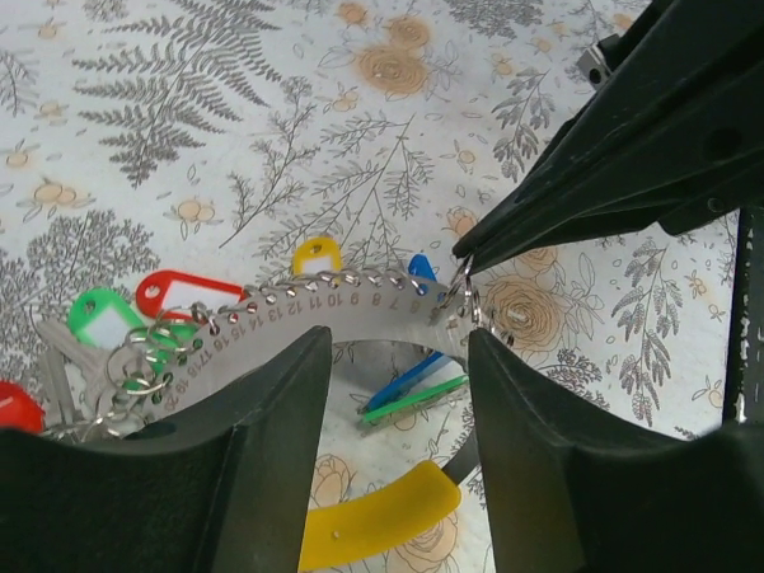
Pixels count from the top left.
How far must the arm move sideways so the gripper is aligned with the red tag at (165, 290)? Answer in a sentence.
The side-to-side move that centers the gripper on the red tag at (165, 290) is 9.8 cm left.

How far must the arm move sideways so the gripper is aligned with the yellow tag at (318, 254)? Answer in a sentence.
The side-to-side move that centers the gripper on the yellow tag at (318, 254) is 3.7 cm left.

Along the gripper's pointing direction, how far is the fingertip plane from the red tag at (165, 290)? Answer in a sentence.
Moving straight along its axis, the tool tip reaches the level of the red tag at (165, 290) after 4.5 cm.

